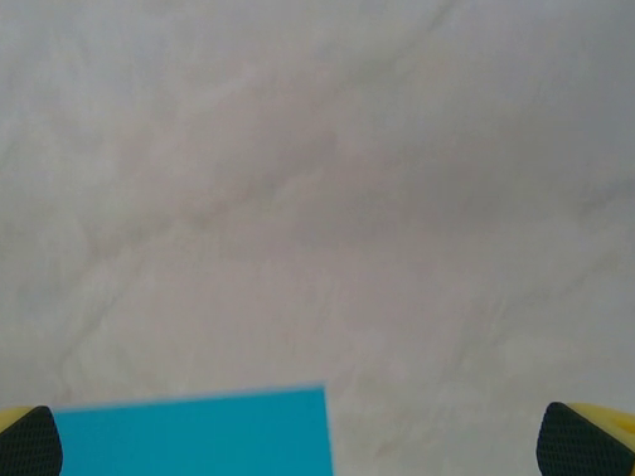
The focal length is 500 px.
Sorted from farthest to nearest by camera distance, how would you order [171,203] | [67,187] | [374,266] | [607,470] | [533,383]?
[67,187] > [171,203] > [374,266] > [533,383] > [607,470]

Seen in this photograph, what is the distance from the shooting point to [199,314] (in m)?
0.257

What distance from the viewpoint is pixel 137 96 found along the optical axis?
0.303 meters

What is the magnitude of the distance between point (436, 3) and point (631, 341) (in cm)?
18.5

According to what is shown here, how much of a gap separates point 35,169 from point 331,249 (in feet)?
0.689

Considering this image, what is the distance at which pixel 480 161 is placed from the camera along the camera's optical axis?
0.235 metres

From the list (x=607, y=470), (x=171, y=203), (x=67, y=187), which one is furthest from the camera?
(x=67, y=187)

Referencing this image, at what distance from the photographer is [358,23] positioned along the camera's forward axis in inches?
10.69

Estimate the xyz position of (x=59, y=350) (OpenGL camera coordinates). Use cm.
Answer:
(-14.9, -6.5, -27.6)

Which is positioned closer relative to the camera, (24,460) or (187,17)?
(24,460)

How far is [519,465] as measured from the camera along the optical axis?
201 millimetres

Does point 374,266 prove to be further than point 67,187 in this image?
No

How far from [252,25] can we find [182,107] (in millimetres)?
64

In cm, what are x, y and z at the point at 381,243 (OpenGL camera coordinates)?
(3.0, -0.3, -23.9)

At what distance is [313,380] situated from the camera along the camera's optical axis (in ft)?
0.761

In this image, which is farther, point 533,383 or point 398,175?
point 398,175

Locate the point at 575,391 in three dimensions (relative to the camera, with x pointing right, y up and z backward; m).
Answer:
(0.103, -0.061, -0.202)

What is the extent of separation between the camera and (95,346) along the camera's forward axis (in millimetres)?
269

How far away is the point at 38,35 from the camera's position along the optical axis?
34.4 cm

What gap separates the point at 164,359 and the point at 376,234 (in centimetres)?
12.8

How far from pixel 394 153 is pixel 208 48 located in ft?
0.446

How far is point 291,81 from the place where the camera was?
0.275m

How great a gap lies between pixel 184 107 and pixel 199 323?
12.8 centimetres
